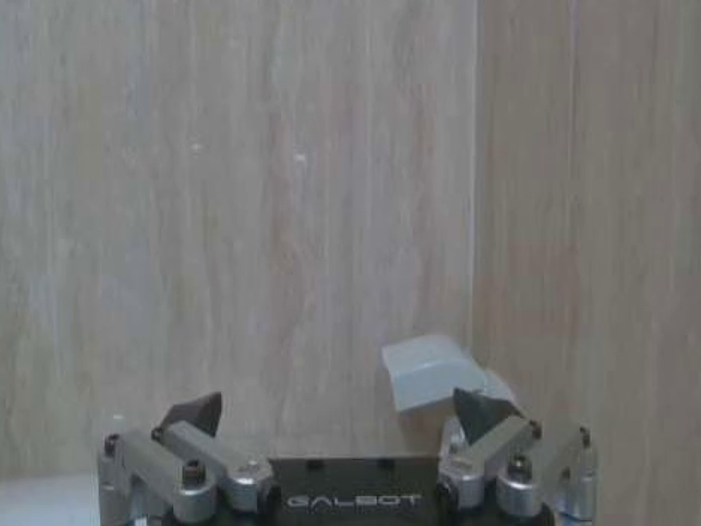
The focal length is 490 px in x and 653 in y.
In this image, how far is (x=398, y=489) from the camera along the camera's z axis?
0.122m

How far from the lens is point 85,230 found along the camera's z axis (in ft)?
2.174

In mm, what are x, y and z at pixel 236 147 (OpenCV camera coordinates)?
(-163, -126, 684)

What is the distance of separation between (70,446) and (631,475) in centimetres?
68.8

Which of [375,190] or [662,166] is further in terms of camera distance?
[375,190]

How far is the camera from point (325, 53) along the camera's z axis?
688 millimetres

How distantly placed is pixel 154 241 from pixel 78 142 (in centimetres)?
14.9

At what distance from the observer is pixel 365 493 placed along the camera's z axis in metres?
0.119

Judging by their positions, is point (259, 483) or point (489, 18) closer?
point (259, 483)

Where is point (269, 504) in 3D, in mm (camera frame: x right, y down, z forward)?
(-20, 44, 117)

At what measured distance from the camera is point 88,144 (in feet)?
2.160

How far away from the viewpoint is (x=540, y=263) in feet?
1.721

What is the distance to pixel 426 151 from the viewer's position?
70.7 cm

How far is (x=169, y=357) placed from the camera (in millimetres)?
685

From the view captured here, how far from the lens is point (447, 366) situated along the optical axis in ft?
1.918

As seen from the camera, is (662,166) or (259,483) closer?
(259,483)

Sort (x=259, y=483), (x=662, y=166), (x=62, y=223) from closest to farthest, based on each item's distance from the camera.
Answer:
1. (x=259, y=483)
2. (x=662, y=166)
3. (x=62, y=223)

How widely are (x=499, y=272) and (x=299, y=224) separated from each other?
279 mm

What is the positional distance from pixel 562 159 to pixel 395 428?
0.381 meters

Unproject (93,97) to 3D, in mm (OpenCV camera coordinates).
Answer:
(-363, -176, 657)

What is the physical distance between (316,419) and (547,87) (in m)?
0.451

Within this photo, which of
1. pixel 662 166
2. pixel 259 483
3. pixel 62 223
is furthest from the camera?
pixel 62 223

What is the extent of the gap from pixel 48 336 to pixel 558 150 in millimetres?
680
